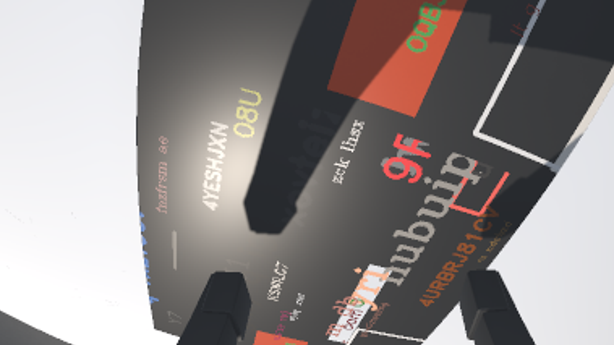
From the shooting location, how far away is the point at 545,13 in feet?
0.258

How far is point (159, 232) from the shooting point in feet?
0.457

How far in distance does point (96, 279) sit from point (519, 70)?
26.6 centimetres

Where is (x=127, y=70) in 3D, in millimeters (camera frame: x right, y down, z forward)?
(-75, -43, 142)

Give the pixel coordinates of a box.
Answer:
(365,112)

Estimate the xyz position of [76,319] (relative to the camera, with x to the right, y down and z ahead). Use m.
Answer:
(-0.203, 0.121, 0.269)

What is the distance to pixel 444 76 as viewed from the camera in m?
0.094

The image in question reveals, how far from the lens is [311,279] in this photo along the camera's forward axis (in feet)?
0.471

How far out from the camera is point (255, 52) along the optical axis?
97 mm

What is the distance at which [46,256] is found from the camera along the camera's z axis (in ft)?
0.732

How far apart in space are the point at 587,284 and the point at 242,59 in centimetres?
22.6

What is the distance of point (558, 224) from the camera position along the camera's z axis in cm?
15.7

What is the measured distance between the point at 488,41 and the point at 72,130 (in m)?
0.178

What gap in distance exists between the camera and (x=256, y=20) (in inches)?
3.62

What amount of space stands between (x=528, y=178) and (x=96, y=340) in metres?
0.355

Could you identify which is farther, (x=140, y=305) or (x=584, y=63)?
(x=140, y=305)
